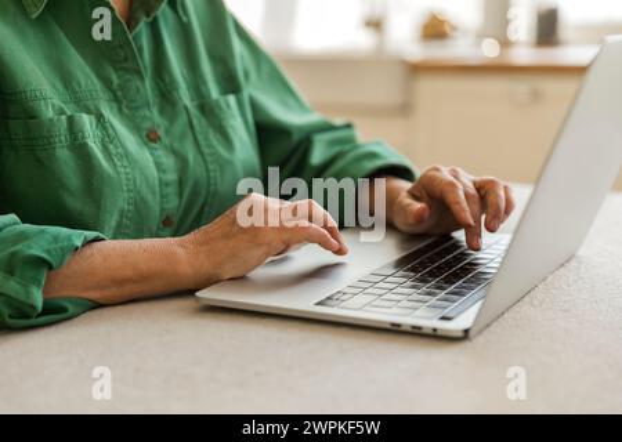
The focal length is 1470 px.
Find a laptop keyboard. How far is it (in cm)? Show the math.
Pixel: (426, 281)
Edge pixels: (317, 304), (501, 260)
Span in the image = √((501 - 317)² + (304 - 260)²) = 189 px
True span ≈ 17.5 cm
Distance = focal length × true span / span in the image = 1470 × 17.5 / 189 = 136.1 cm
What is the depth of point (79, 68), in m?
1.507
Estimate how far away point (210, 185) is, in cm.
165.7
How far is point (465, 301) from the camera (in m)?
1.292
